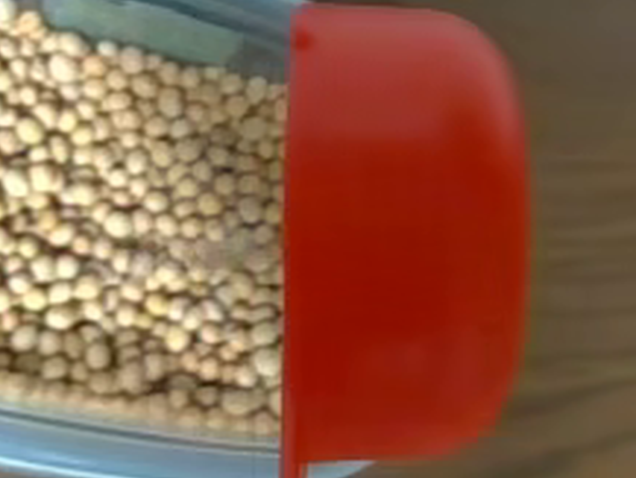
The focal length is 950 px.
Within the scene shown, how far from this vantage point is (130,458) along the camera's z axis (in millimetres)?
213

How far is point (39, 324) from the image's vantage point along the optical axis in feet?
0.739

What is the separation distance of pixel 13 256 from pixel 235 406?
6.6 centimetres

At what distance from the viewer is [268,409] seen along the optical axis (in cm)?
24.1

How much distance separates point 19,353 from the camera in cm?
22.3

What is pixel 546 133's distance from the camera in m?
0.345

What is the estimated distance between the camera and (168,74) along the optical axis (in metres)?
0.246

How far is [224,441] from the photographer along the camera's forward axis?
0.757 feet

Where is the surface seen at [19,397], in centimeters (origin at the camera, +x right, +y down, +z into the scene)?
(-6.9, 3.7, 21.5)

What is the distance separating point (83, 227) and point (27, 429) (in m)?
0.052

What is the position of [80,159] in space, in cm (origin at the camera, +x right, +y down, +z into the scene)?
(-5.9, -1.9, 23.4)

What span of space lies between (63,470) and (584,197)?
218mm

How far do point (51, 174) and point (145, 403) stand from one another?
60 mm

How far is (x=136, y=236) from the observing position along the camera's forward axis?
0.235 meters

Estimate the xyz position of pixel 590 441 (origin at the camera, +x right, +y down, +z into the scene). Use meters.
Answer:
(0.097, 0.073, 0.340)

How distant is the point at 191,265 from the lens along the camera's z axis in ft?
0.785
